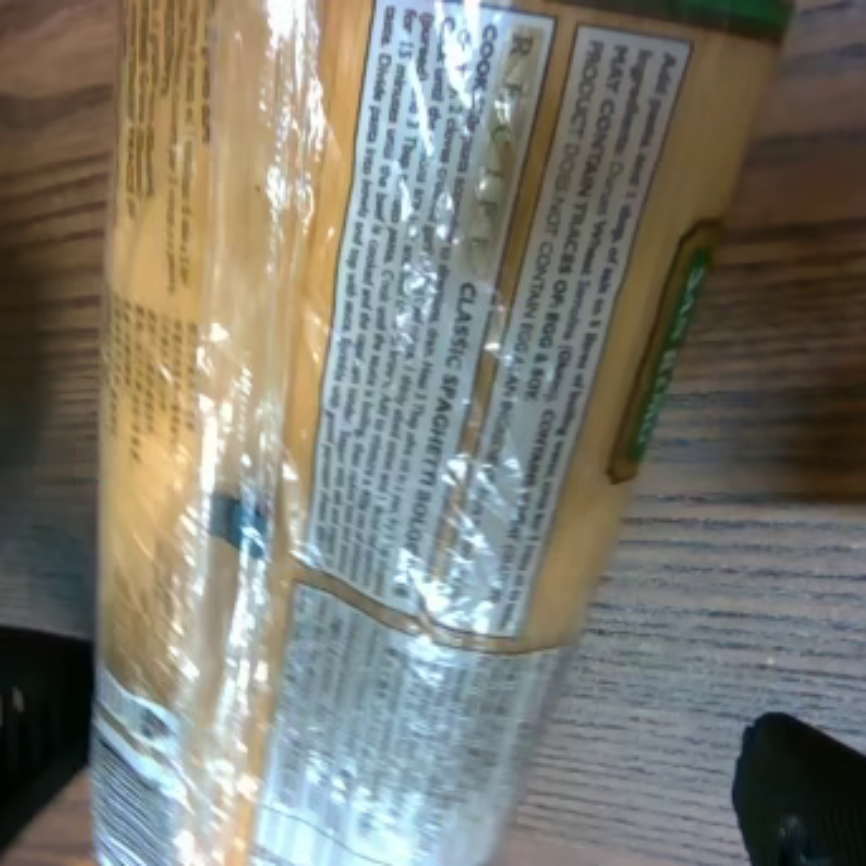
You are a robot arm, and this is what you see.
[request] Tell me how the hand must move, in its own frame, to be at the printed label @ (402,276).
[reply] 0.5 centimetres to the right, then 5.3 centimetres up, then 0.8 centimetres forward
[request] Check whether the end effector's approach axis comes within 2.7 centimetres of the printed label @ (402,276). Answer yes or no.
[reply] no
